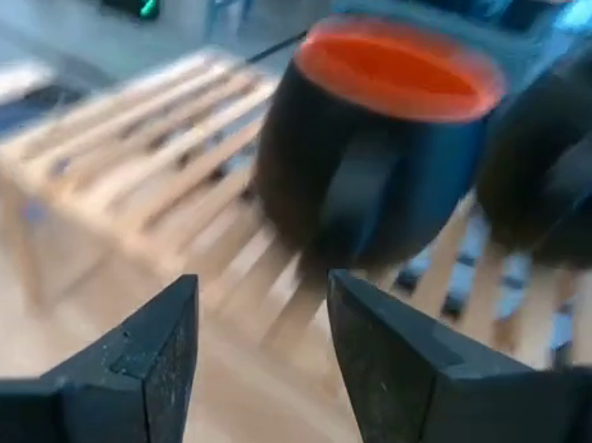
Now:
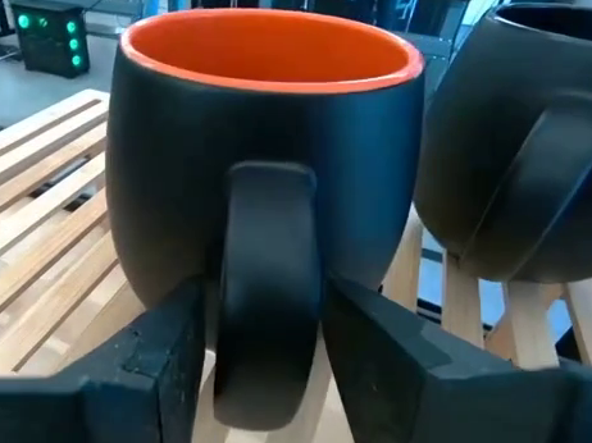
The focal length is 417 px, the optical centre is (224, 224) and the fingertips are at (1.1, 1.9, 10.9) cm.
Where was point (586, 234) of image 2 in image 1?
out of view
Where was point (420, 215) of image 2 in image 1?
[478, 197]
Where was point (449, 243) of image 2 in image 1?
[493, 220]
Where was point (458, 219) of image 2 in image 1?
[502, 206]
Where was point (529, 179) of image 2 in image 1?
[554, 189]
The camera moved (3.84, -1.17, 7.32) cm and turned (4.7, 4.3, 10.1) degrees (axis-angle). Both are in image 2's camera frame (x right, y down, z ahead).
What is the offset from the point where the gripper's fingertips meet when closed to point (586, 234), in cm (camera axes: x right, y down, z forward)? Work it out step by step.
Match in image 1: out of view, so can't triangulate
Estimated depth ≈ 15.6 cm
Right of the camera ≈ 13.7 cm
Down from the camera ≈ 0.4 cm
From the fingertips = (right, down, depth) - fingertips = (13.7, 0.4, 15.6) - (1.1, 1.9, 10.9) = (12.6, -1.5, 4.7) cm
Would the fingertips close on that exact spot? no
